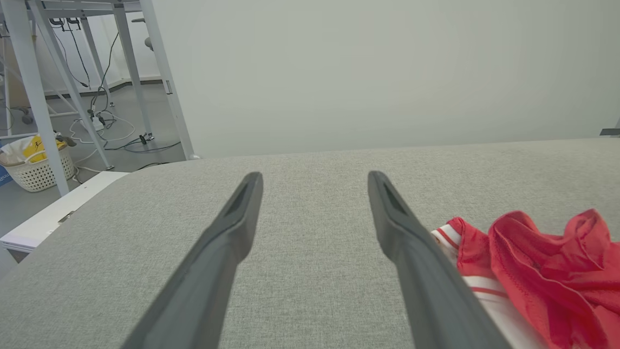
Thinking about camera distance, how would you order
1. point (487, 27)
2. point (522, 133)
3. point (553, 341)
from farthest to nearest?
point (522, 133) > point (487, 27) > point (553, 341)

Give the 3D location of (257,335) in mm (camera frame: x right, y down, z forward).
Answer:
(-41, 127, 211)

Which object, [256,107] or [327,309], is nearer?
[327,309]

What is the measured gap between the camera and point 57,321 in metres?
0.23

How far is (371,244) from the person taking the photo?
27.7 centimetres

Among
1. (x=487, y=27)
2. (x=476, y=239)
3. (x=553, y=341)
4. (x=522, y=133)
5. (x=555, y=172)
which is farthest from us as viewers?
(x=522, y=133)

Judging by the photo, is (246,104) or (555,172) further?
(246,104)

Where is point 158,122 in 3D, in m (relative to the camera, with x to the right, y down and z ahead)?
(-1.050, -0.363, 1.792)

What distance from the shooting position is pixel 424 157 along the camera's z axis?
0.44 m

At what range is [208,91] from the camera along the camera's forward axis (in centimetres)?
65.7

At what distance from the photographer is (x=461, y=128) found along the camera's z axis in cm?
69.4

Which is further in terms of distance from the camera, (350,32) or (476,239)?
(350,32)

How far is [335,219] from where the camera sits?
31.0 centimetres

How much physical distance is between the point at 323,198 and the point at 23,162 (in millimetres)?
1431

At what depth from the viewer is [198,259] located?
0.07 m

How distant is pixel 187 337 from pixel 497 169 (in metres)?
0.45

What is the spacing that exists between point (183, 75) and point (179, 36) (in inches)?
3.55

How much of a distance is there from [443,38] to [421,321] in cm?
67.7

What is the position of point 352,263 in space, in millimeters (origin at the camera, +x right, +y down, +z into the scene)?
(41, 85, 258)

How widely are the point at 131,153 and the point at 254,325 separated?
5.010ft

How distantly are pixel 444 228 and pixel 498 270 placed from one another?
5.0 cm

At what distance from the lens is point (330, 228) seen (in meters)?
0.30

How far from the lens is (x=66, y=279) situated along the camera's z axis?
0.27 metres
